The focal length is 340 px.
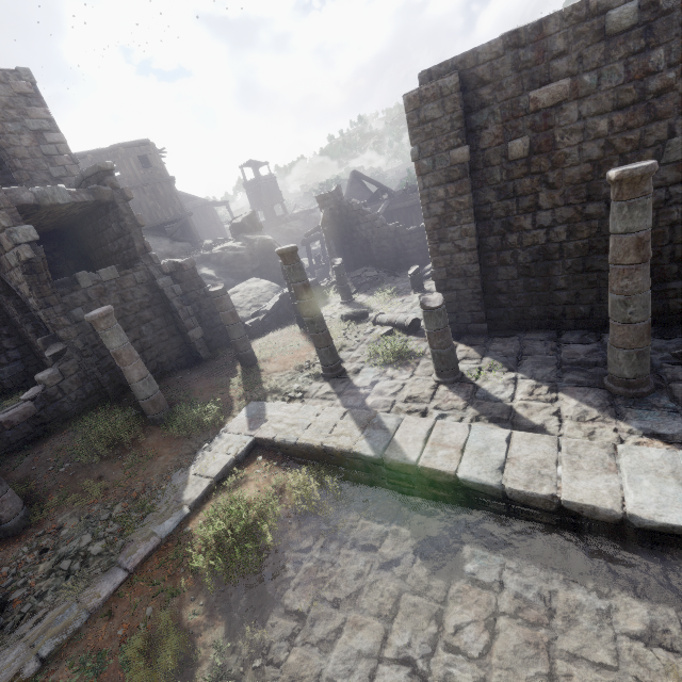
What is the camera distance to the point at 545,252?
28.1 feet

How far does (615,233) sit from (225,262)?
23.3 m

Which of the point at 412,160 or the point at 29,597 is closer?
the point at 29,597

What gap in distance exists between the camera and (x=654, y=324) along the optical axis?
8180 mm

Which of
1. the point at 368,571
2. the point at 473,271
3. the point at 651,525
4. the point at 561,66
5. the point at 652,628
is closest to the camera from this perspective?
the point at 652,628

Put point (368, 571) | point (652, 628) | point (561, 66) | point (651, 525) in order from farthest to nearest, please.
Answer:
point (561, 66) > point (368, 571) > point (651, 525) > point (652, 628)

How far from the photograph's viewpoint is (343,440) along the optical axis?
6867 mm

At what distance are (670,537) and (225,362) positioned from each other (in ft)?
39.8

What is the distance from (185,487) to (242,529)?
202cm

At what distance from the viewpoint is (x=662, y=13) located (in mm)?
6078

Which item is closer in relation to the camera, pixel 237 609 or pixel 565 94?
pixel 237 609

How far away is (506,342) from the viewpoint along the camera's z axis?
9352 mm

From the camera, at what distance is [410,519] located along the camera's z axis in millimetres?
5559

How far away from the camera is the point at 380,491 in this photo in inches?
245

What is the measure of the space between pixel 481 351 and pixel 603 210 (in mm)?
4160

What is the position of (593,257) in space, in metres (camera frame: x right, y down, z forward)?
(6.03, -2.00, 8.16)

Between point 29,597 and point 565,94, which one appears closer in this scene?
point 29,597

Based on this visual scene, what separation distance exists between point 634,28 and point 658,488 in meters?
8.03

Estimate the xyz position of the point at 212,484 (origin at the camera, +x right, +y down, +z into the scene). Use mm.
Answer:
(-2668, 2978, 7086)

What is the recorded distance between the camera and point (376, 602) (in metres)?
4.59

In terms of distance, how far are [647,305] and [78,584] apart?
1046 centimetres

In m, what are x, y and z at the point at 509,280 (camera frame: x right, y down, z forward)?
(4.62, -1.65, 9.34)

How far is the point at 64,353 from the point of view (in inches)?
390
